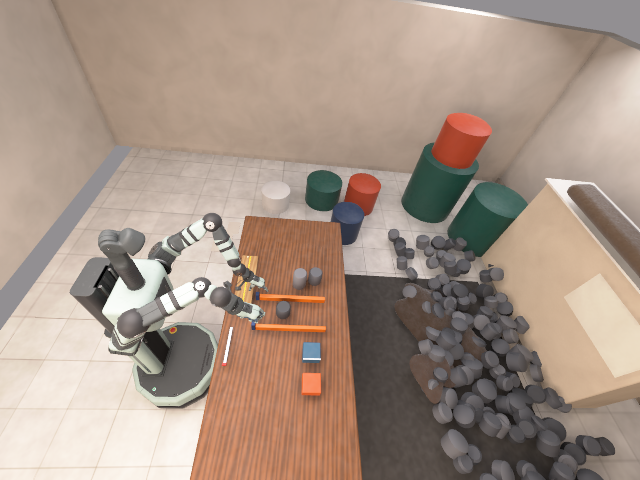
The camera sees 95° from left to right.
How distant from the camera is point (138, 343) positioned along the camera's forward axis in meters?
1.114

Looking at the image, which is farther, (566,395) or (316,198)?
(316,198)

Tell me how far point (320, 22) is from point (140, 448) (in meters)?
3.611

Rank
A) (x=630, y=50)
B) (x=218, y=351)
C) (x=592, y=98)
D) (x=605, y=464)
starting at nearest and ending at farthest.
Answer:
(x=218, y=351) < (x=605, y=464) < (x=630, y=50) < (x=592, y=98)

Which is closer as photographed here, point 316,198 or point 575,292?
point 575,292

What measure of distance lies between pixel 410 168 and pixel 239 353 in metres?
3.383

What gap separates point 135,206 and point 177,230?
58.0 centimetres

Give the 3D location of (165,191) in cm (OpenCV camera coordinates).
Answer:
(-171.3, -53.8, 322.7)

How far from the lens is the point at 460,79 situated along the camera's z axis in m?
3.125

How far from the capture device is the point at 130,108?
3300mm

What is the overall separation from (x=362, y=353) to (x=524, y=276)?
159.7cm

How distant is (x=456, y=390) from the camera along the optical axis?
87.57 inches

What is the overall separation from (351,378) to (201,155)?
10.924 ft

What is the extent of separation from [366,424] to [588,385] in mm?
1529

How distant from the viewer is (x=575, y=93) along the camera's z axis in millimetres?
3103

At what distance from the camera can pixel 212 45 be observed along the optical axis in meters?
2.848

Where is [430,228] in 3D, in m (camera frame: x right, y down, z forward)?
(1.282, -0.133, 3.377)

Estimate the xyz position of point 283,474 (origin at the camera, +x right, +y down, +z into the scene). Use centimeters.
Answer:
(-14.9, 96.0, 119.1)

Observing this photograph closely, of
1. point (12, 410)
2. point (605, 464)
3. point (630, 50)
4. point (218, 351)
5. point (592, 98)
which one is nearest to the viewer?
point (218, 351)

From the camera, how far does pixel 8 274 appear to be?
2348mm

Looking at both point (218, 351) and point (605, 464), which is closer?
point (218, 351)

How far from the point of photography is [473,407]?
2053mm

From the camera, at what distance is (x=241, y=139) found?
361.5cm
